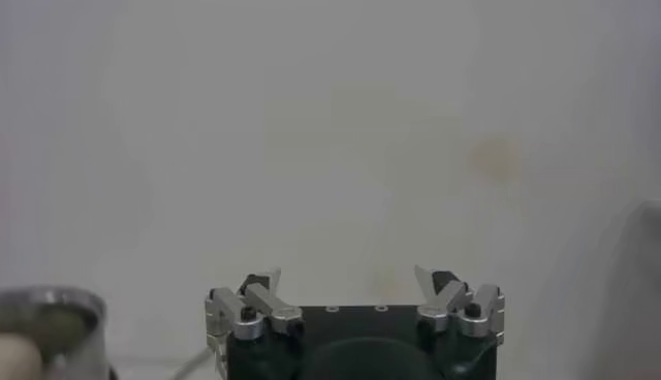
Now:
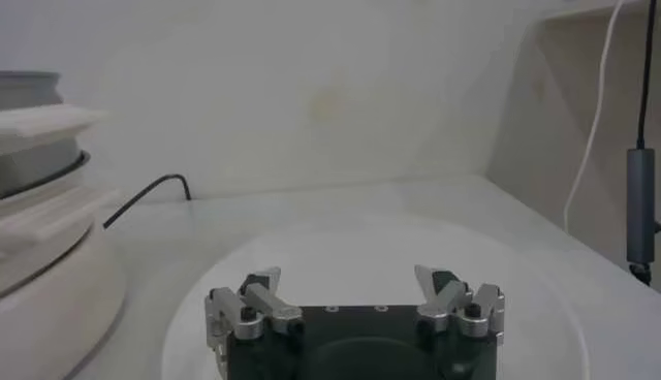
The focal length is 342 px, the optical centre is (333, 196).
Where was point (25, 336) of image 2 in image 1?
out of view
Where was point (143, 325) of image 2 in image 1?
out of view
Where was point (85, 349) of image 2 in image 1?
out of view
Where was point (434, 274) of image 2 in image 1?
on the gripper
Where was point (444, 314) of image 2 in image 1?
on the gripper
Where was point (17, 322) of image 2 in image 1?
out of view
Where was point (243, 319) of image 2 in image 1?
on the gripper
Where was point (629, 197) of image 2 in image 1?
out of view
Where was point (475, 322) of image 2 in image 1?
on the gripper
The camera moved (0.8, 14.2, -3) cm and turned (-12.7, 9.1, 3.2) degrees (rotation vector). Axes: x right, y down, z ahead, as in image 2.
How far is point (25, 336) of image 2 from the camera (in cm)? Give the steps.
In image 1: out of view, so can't triangulate
Depth by eye ≈ 22.7 cm
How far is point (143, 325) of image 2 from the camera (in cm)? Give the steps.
In image 1: out of view, so can't triangulate
Depth by eye ≈ 31.3 cm
